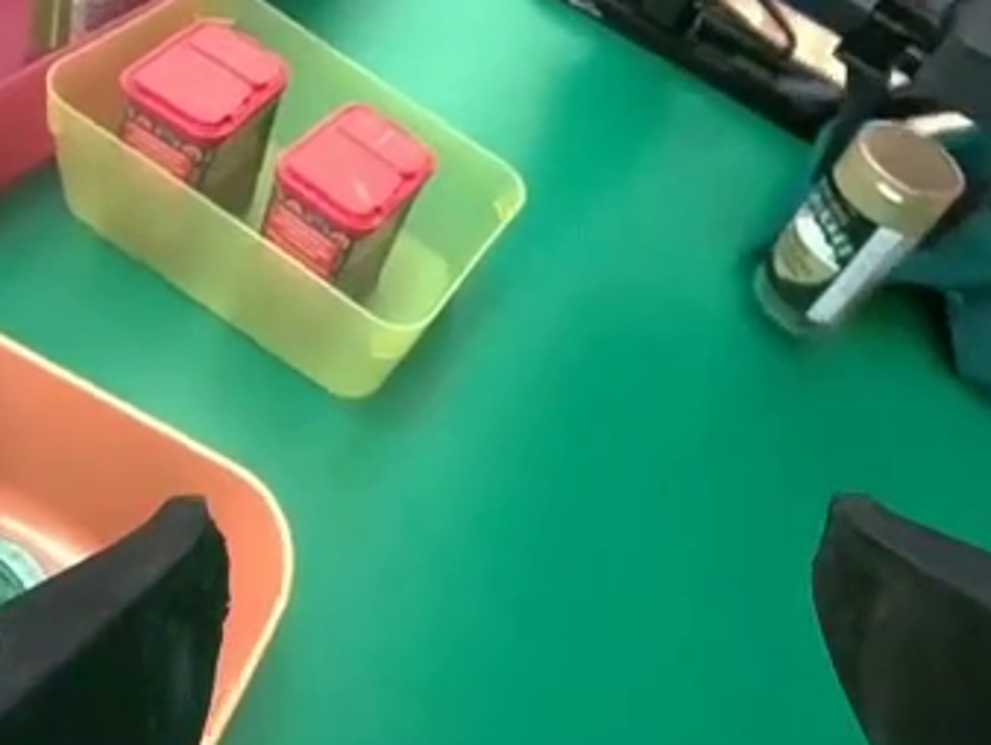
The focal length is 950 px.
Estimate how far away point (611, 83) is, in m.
0.644
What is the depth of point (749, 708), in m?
0.409
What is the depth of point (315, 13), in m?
0.575
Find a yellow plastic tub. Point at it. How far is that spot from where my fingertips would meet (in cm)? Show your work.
Where the fingertips would meet: at (519, 547), depth ≈ 11.0 cm
Yellow plastic tub: at (341, 338), depth ≈ 39.3 cm
Ahead = object depth - fingertip depth = 39.3 - 11.0 = 28.3 cm
Right of the fingertips ≈ -4.7 cm
Down from the fingertips ≈ -3.6 cm
Total distance = sqrt(ahead^2 + right^2 + down^2) = sqrt(28.3^2 + (-4.7)^2 + (-3.6)^2) = 28.9 cm
